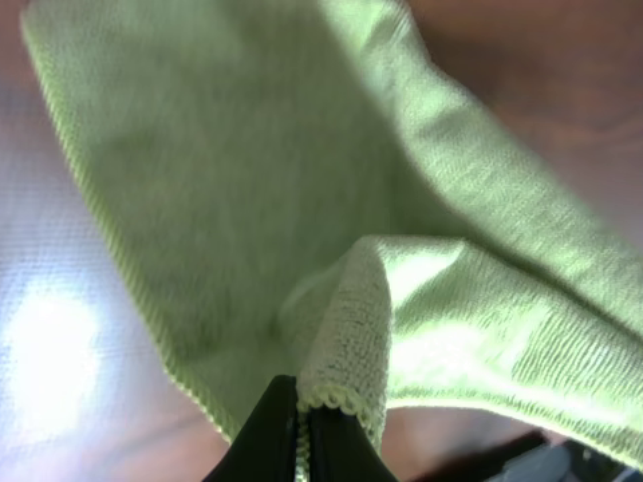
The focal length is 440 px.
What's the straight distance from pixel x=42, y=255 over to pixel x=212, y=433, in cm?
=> It comes to 17.0 cm.
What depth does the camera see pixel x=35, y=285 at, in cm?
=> The depth is 19.2 cm.
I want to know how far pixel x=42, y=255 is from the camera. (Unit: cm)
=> Looks like 18.8 cm.
